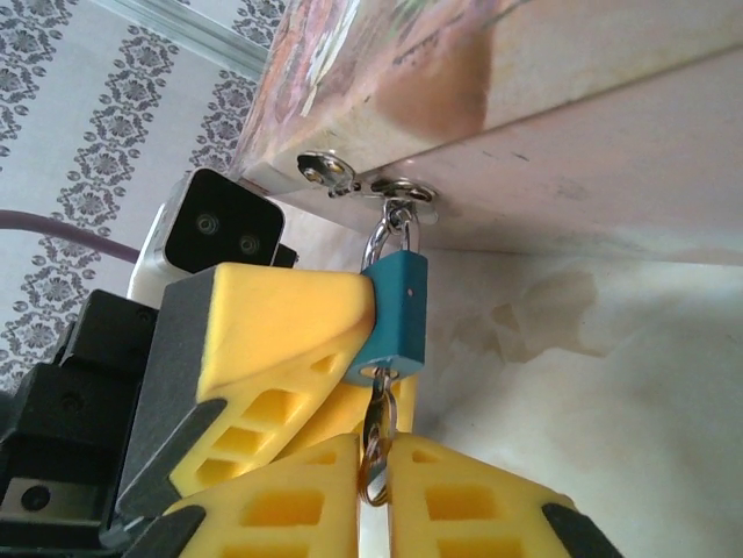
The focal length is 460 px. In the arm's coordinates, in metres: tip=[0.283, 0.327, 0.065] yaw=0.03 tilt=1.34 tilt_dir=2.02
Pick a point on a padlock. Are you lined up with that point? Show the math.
Padlock: at (396, 343)
Going straight down, the gripper lands at: (560, 487)
Gap right in the picture ≈ 0.015 m (measured in the arm's xy plane; from this camera angle, the point appears left of the landing spot)
Gap up in the picture ≈ 0.019 m
Picture right, in the arm's axes = (cos(yaw), sin(yaw)) = (cos(0.03), sin(0.03)) = (1.000, 0.030)
Picture up, in the arm's axes = (-sin(yaw), cos(yaw)) = (-0.030, 1.000)
Move = gap right × picture right + gap up × picture up = 0.015 × (1.000, 0.030) + 0.019 × (-0.030, 1.000) = (0.014, 0.019) m
New position = tip + move = (0.283, 0.327) + (0.014, 0.019) = (0.297, 0.346) m
Distance to move = √(0.014² + 0.019²) = 0.024 m
Lined up (within 0.02 m)? 0.024 ≥ 0.02, so no
